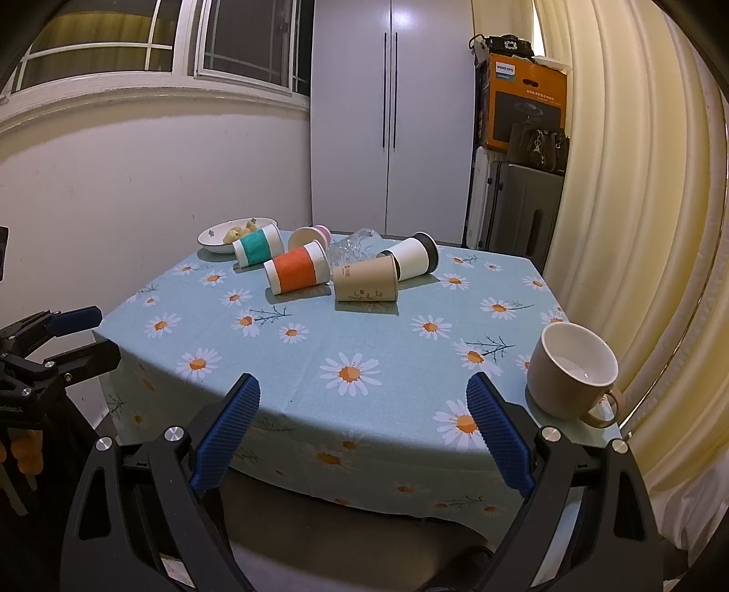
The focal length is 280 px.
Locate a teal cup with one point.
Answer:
[259, 245]

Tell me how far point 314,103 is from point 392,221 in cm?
94.0

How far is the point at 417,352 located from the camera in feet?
1.066

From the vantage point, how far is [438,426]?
0.772 feet

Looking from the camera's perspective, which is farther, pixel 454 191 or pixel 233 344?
pixel 454 191

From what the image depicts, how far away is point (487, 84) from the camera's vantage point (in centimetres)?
99.0

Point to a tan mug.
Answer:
(572, 371)

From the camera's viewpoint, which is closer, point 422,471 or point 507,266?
point 422,471

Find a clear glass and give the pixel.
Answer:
(353, 246)

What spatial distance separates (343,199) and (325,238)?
4.375ft

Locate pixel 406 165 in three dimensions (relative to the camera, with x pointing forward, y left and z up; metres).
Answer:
(1.528, -0.273, 0.826)

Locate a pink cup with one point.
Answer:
[310, 237]

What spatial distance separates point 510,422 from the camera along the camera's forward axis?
0.076 metres

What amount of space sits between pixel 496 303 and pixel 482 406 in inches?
14.53

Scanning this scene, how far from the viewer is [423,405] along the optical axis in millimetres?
257

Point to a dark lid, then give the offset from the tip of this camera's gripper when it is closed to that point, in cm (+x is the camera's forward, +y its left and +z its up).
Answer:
(430, 252), offset (32.7, -11.6, 12.0)

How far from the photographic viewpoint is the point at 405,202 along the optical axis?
1651 millimetres

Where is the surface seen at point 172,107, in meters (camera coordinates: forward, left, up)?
(0.585, 0.615, 0.637)

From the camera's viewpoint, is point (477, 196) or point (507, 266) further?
point (477, 196)

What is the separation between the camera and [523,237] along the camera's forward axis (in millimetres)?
1097

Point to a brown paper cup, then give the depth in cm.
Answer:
(366, 283), 38.3 cm

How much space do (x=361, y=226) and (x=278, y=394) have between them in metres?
1.651

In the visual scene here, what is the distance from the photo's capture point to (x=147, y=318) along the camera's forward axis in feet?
1.200
